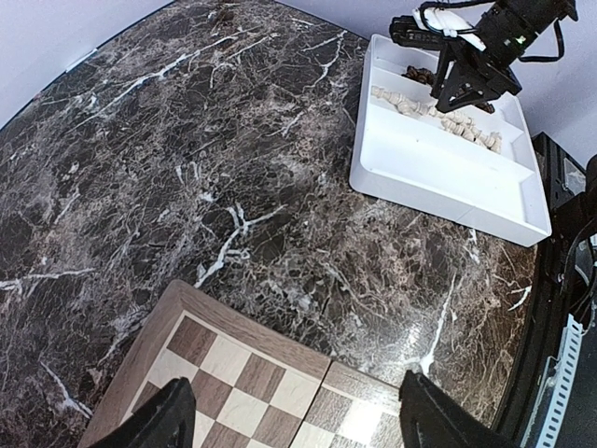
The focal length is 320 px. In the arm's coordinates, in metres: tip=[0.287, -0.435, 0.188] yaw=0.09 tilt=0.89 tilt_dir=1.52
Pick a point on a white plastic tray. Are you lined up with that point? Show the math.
White plastic tray: at (411, 163)
Spot straight below the gripper: (265, 382)
Offset right in the picture ≈ 0.167 m
Offset up in the picture ≈ 0.227 m
Picture right, in the arm's axes = (cos(yaw), sin(yaw)) = (cos(0.09), sin(0.09)) = (0.996, 0.090)
Picture up, in the arm's axes = (-sin(yaw), cos(yaw)) = (-0.090, 0.996)
Move = offset right * picture right + offset up * picture up = 0.167 * (0.996, 0.090) + 0.227 * (-0.090, 0.996) = (0.146, 0.241) m
Goal = tip + move = (0.287, -0.435) + (0.146, 0.241) = (0.433, -0.194) m
Length of the move = sqrt(0.146^2 + 0.241^2) = 0.282 m
Lined up (within 0.02 m)? 0.282 >= 0.02, so no
